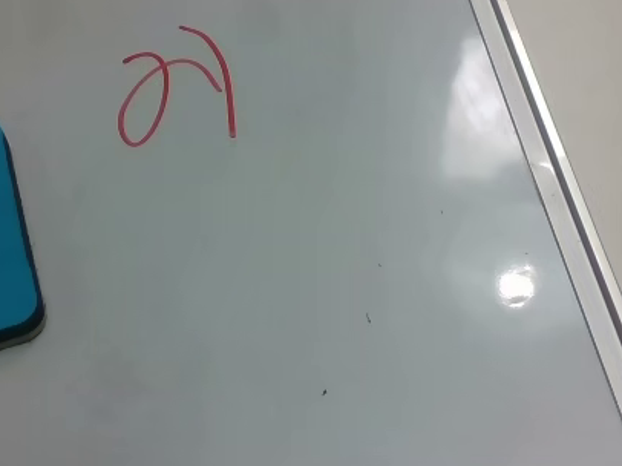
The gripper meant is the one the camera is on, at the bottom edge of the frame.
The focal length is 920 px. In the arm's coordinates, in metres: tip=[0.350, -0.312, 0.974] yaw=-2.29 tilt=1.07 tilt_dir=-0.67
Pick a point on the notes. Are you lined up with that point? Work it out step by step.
Notes: at (175, 88)
Where the gripper would land if it went straight down: below the picture
Gap right in the picture ≈ -0.061 m
Gap up in the picture ≈ 0.284 m
Picture right, in the arm's axes = (cos(yaw), sin(yaw)) = (cos(-2.29), sin(-2.29)) = (-0.659, -0.752)
Picture up, in the arm's axes = (-sin(yaw), cos(yaw)) = (0.752, -0.659)
Move = gap right × picture right + gap up × picture up = -0.061 × (-0.659, -0.752) + 0.284 × (0.752, -0.659) = (0.254, -0.141) m
Goal = tip + move = (0.350, -0.312) + (0.254, -0.141) = (0.604, -0.453) m
Length of the move = √(0.254² + (-0.141)²) = 0.291 m
Lined up (within 0.02 m)? 0.291 ≥ 0.02, so no
